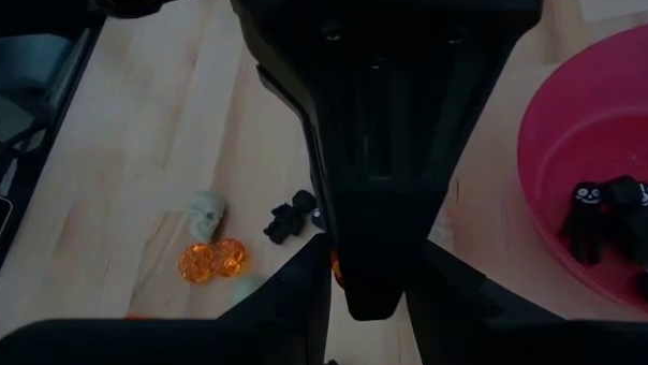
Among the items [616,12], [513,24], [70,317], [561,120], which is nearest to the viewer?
[513,24]

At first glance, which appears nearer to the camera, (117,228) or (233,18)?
(117,228)

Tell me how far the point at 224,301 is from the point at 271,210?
0.06 meters

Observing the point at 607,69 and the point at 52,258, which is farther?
the point at 52,258

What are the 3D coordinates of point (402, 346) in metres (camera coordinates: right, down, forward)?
(0.037, 0.078, 0.164)

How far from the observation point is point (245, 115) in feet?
0.86

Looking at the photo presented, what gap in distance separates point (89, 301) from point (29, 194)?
142 millimetres

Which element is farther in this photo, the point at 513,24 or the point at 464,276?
the point at 464,276

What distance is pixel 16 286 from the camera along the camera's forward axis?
278mm

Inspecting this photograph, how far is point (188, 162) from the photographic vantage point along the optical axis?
263 millimetres

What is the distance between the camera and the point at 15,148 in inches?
13.28

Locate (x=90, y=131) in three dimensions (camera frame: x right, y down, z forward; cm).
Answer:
(-21.3, -4.7, 32.3)

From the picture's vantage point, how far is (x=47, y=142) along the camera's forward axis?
1.110 feet

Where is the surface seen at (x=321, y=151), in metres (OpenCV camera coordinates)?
(0.000, -0.006, 0.068)

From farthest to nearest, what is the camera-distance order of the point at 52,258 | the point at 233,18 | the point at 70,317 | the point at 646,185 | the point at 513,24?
1. the point at 233,18
2. the point at 52,258
3. the point at 70,317
4. the point at 646,185
5. the point at 513,24

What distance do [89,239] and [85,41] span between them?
0.24 m

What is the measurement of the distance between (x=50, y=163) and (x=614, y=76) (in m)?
0.42

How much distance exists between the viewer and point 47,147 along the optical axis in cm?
33.6

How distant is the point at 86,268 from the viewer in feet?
0.85

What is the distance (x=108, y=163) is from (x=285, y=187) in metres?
0.17

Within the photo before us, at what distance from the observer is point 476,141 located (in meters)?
0.19

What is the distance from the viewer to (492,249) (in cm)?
16.6

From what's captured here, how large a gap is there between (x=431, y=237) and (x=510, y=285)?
4.1 cm
